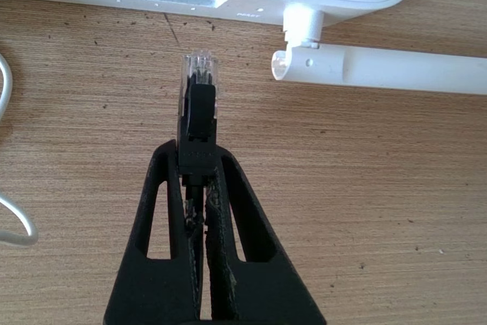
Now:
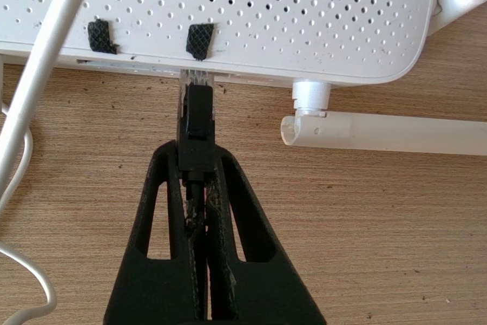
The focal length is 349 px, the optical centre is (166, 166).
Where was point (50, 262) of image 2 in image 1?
[34, 207]
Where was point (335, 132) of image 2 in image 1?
[327, 64]
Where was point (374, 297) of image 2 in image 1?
[367, 247]
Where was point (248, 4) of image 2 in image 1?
out of view
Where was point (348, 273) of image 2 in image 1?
[341, 222]
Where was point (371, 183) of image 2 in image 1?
[366, 128]
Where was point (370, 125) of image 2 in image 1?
[365, 58]
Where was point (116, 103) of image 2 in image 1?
[99, 39]
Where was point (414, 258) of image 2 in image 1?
[408, 207]
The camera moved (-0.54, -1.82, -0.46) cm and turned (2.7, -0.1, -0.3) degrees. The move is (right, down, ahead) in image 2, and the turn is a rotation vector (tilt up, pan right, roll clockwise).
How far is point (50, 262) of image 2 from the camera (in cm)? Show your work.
Same point in image 1: (34, 207)
Lens distortion: small
Corrected for the turn = (34, 207) rotated by (-2.7, 0.1, 0.3) degrees = (34, 223)
Shift in y = 223 - 262 = -39 px
Pixels from centre = 223 - 166 = 57 px
Depth = (focal length * move down - pixels from centre * move ahead) / shift = (349 * (-1.82) - 57 * (-0.46)) / (-39) = (-635.18 - (-26.22)) / (-39) = -608.96 / (-39) = 15.6 cm
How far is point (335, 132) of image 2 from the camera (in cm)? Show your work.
Same point in image 1: (327, 64)
Lens distortion: small
Corrected for the turn = (327, 64) rotated by (-2.7, 0.1, 0.3) degrees = (326, 82)
Shift in y = 82 - 132 = -50 px
Pixels from centre = 82 - 166 = -84 px
Depth = (focal length * move down - pixels from centre * move ahead) / shift = (349 * (-1.82) - (-84) * (-0.46)) / (-50) = (-635.18 - 38.64) / (-50) = -673.82 / (-50) = 13.5 cm
